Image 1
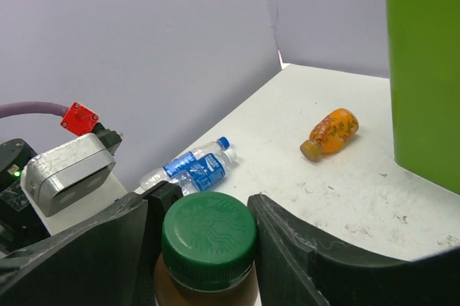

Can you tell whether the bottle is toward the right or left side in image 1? right
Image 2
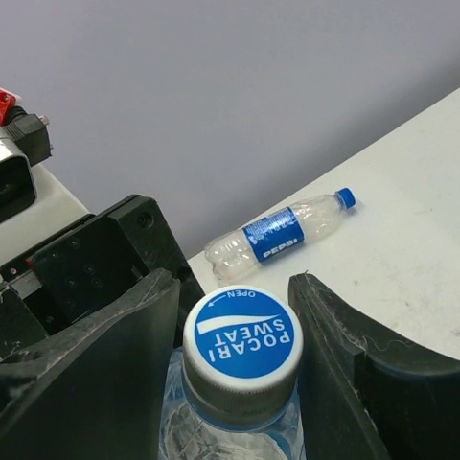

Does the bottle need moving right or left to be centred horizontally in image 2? left
